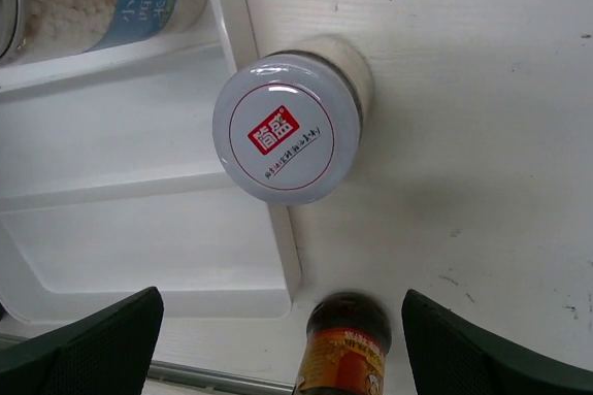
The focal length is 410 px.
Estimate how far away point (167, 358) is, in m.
0.41
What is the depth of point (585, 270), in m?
0.26
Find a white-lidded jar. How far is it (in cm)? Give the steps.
Pixel: (290, 116)
Endpoints: (270, 54), (326, 194)
Span in the image = √((326 − 270)² + (194 − 54)²) = 151 px
Real span ≈ 5.9 cm
Distance = focal length × real span / span in the image = 410 × 5.9 / 151 = 16.0 cm
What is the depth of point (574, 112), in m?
0.22
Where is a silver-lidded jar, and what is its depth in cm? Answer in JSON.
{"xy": [12, 31], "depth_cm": 11.6}
